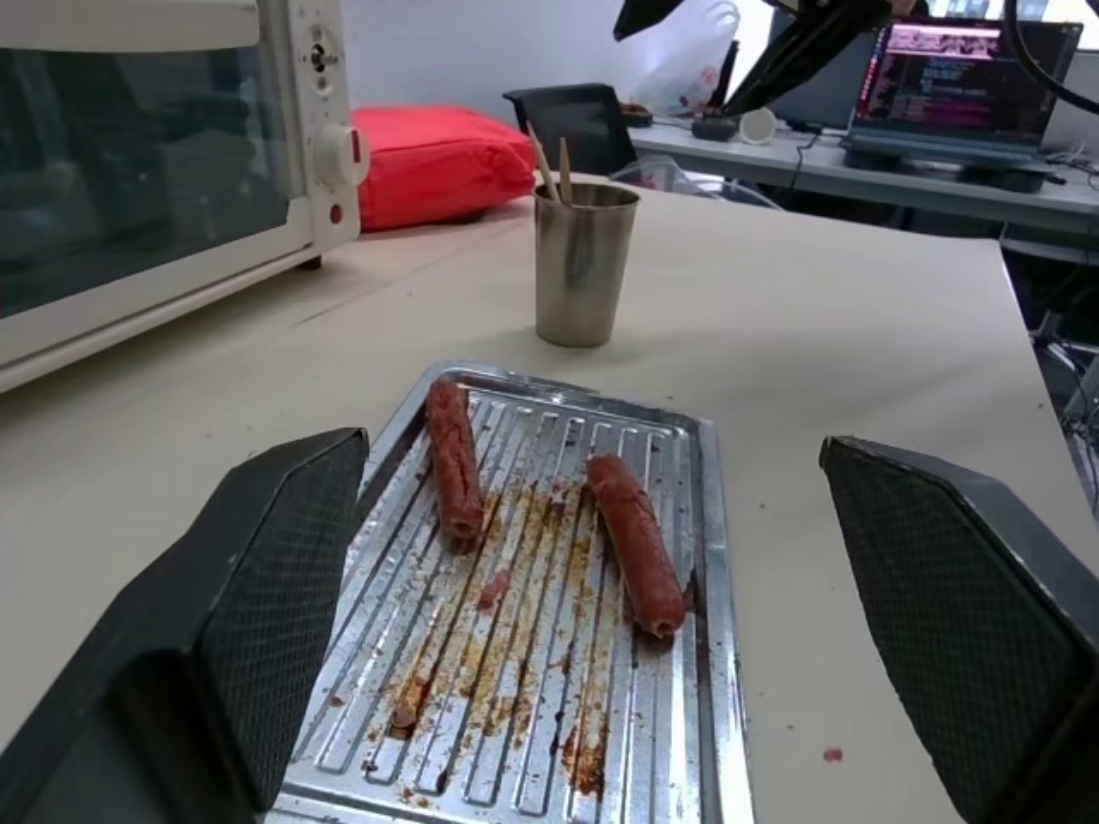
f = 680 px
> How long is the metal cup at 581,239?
About 10.1 cm
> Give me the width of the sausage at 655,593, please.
About 1.6 cm
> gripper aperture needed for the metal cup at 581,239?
About 5.3 cm
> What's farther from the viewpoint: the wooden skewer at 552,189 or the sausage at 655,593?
The wooden skewer
